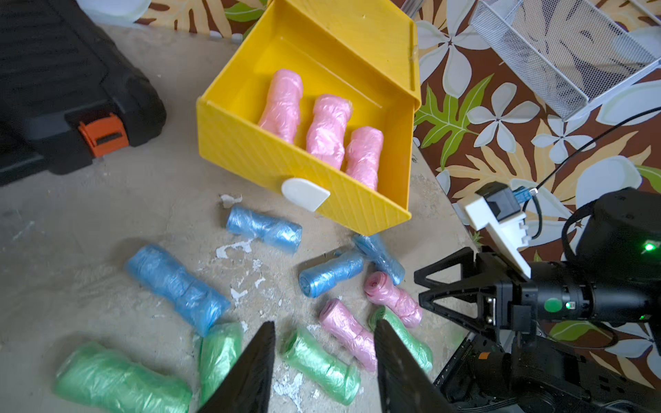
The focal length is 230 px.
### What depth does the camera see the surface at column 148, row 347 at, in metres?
Estimated at 0.241 m.

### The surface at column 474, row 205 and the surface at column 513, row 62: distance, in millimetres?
I get 414 mm.

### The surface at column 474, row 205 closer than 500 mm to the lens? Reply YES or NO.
YES

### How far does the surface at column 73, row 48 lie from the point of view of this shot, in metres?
Approximately 0.251 m.

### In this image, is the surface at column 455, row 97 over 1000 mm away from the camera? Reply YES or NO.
NO

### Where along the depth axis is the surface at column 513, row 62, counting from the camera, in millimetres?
I'd say 463 mm.

